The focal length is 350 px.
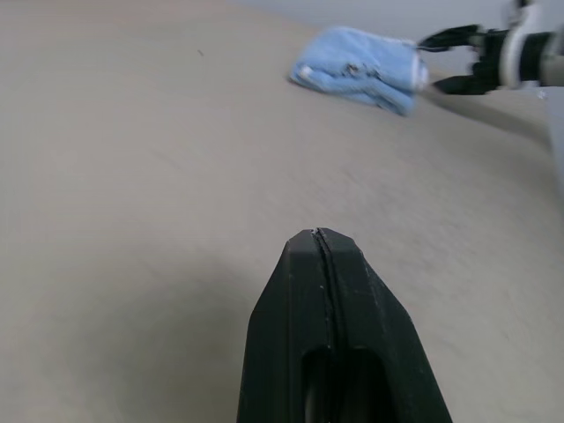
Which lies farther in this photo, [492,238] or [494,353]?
[492,238]

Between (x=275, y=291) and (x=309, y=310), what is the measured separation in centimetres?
1.1

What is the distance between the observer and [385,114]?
17.07 inches

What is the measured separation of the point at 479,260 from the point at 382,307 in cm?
22.2

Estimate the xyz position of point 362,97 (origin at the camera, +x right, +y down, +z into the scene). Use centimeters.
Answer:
(10.6, -15.2, 45.5)

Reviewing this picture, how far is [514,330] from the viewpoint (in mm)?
206

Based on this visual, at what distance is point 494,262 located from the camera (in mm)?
250

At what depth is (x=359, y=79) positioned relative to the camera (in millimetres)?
449

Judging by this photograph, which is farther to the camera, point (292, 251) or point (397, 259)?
point (397, 259)

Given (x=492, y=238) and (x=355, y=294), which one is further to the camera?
(x=492, y=238)

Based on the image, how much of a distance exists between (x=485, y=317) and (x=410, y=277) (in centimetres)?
4.9

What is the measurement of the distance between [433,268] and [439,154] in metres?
0.177

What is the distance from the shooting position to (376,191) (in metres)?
0.301

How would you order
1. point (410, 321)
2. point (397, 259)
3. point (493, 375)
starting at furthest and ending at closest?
point (397, 259)
point (493, 375)
point (410, 321)

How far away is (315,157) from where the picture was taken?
13.14 inches

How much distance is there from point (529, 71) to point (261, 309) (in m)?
0.454

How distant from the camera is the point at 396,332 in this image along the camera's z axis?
0.061 m

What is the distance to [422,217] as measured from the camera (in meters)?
0.280

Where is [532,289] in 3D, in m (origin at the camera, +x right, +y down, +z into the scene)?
(0.170, 0.052, 0.232)

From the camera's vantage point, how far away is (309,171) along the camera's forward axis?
313mm

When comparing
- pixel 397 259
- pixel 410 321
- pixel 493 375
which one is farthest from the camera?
pixel 397 259

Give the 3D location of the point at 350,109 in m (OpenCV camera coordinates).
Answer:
(0.085, -0.128, 0.430)
